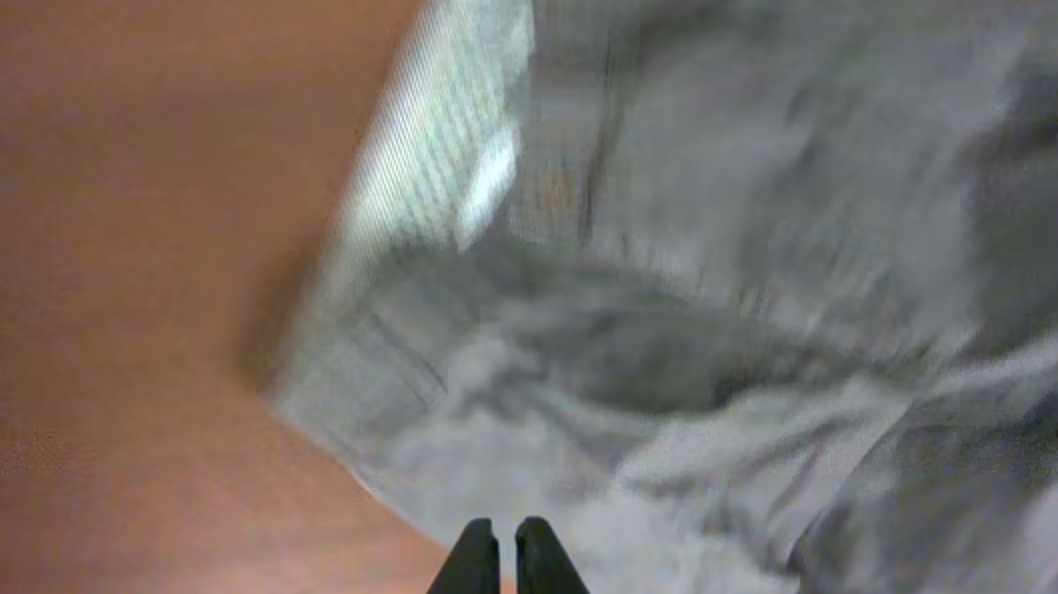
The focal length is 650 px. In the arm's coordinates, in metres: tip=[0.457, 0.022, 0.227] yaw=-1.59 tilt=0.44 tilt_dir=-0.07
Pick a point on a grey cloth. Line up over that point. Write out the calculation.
Grey cloth: pixel (773, 355)
Going straight down, the gripper lands at: (501, 387)
Gap right in the image: about 0.132 m
Gap up in the image: about 0.016 m
Image right, in the arm's axes = (cos(yaw), sin(yaw)) = (cos(-1.59), sin(-1.59)) = (-0.019, -1.000)
Image up, in the arm's axes = (-sin(yaw), cos(yaw)) = (1.000, -0.019)
Move = gap right * image right + gap up * image up = 0.132 * (-0.019, -1.000) + 0.016 * (1.000, -0.019) = (0.013, -0.132) m
Target = tip + move = (0.457, 0.022) + (0.013, -0.132) = (0.470, -0.110) m
Distance to move = sqrt(0.013^2 + (-0.132)^2) = 0.133 m
Already lined up (within 0.02 m)? 0.133 >= 0.02, so no
